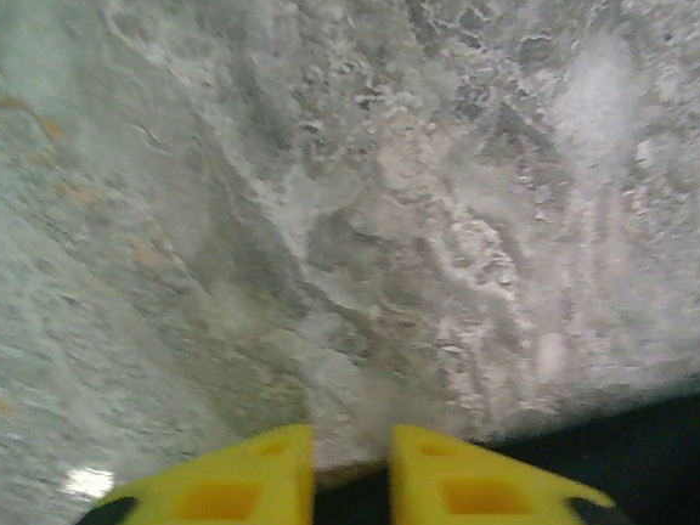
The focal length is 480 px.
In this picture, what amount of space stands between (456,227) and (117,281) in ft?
0.192

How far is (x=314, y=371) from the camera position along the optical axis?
0.287ft

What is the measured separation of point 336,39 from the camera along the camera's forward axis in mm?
74

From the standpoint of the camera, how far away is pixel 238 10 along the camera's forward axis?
0.234ft

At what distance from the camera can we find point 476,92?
0.079m

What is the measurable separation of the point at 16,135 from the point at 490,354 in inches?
3.48

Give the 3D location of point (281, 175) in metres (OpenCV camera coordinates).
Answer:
(-0.011, -0.014, 0.078)

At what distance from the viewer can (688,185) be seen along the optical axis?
0.292ft

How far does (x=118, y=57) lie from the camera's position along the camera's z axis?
0.231 feet

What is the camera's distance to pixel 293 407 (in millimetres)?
89

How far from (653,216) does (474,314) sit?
0.038 meters

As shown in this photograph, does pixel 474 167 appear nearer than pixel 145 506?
No

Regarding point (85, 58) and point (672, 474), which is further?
point (672, 474)

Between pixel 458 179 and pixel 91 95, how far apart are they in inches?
2.35

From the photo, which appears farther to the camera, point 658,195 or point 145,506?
point 658,195

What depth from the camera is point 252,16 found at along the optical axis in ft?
0.235

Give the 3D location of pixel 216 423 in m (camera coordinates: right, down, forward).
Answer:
(-0.025, 0.030, 0.087)

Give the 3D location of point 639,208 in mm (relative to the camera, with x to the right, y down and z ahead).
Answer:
(54, -10, 89)

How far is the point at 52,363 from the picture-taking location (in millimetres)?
80

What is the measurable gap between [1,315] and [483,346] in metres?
0.085

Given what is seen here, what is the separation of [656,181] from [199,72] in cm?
8.2
